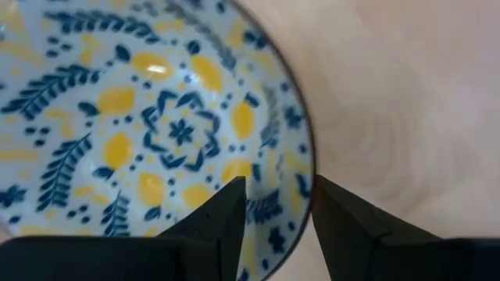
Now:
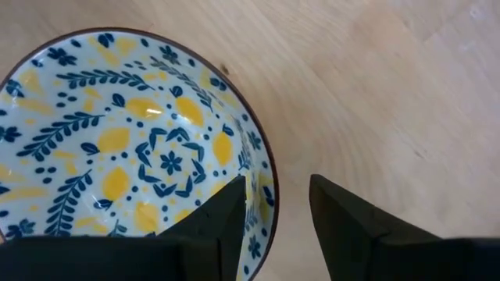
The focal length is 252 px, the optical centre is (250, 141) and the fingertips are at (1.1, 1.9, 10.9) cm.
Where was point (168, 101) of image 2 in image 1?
[182, 60]
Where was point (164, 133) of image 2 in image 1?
[175, 97]
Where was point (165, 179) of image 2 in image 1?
[173, 149]
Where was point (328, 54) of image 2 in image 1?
out of view
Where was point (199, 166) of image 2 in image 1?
[213, 139]
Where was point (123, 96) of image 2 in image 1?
[128, 49]
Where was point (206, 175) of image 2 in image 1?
[220, 149]
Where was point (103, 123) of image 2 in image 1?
[104, 80]
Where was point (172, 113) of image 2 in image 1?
[186, 74]
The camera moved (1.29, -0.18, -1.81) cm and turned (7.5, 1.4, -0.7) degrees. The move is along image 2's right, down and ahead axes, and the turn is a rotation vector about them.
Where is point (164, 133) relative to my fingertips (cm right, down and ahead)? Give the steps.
In image 1: (175, 97)
Lens distortion: small
With the camera's turn undone = (175, 97) rotated by (-7.5, -1.4, 0.7) degrees = (170, 129)
Parallax in x = 170 - 164 = 6 px, too small to triangulate
Estimated depth ≈ 14.2 cm
Right of the camera = (x - centre x) * depth / focal length = (164 - 250) * 14.2 / 252 = -4.8 cm
Down from the camera = (y - centre y) * depth / focal length = (133 - 141) * 14.2 / 252 = -0.5 cm
Offset = (right, down, depth) - fingertips = (-4.8, -0.5, 14.2) - (1.1, 1.9, 10.9) = (-5.9, -2.4, 3.3) cm
Would the fingertips close on that exact spot? no
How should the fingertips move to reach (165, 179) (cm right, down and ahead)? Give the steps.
In image 1: (173, 149)
Lens distortion: too large to triangulate
Estimated depth ≈ 14.7 cm
Right of the camera = (x - centre x) * depth / focal length = (165 - 250) * 14.7 / 252 = -5.0 cm
Down from the camera = (y - centre y) * depth / focal length = (179 - 141) * 14.7 / 252 = 2.2 cm
Offset = (right, down, depth) - fingertips = (-5.0, 2.2, 14.7) - (1.1, 1.9, 10.9) = (-6.1, 0.3, 3.8) cm
Would the fingertips close on that exact spot? no
